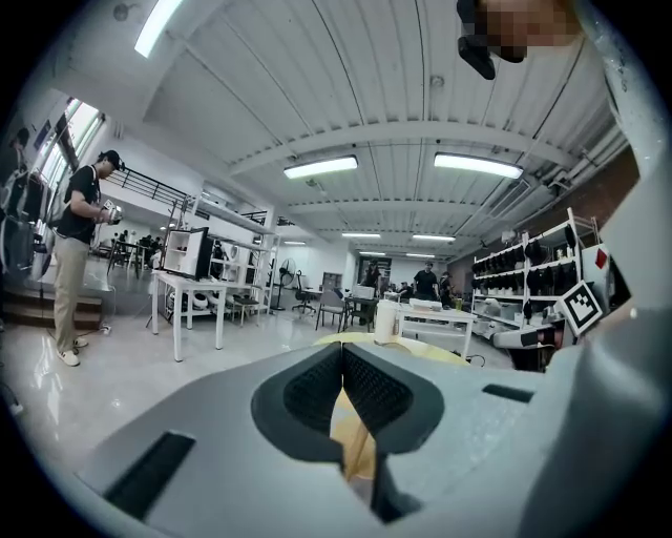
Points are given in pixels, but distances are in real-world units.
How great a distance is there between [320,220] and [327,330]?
3336 millimetres

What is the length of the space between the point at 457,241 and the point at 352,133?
448.3 cm

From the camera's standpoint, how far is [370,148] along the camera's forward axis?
195.8 cm

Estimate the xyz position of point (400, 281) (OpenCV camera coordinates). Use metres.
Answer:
(2.053, 0.536, 5.048)

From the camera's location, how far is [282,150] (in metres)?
2.007

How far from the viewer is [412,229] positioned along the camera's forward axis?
15.399 ft

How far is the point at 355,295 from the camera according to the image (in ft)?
10.957

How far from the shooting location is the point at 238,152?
84.80 inches

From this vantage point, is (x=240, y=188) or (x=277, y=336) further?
(x=240, y=188)

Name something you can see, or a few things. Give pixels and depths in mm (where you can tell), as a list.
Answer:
- dark shirt [80,208]
- white lidded paper cup [385,322]: 631 mm

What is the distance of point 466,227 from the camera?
3618 millimetres

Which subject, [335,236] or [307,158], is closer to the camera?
[307,158]

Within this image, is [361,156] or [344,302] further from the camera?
[344,302]

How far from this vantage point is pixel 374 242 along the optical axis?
16.732 ft

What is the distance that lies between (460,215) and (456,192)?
1057 mm

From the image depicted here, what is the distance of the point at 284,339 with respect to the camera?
2.107 m

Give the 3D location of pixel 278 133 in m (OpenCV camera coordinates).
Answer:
(-0.849, -1.863, 1.800)

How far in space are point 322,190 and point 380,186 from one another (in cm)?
112.3
